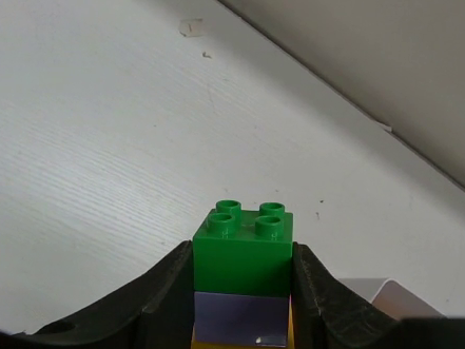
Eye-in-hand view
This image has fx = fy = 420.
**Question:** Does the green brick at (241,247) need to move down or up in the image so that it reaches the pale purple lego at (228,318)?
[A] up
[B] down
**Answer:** B

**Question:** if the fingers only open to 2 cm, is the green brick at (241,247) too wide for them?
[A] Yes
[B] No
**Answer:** A

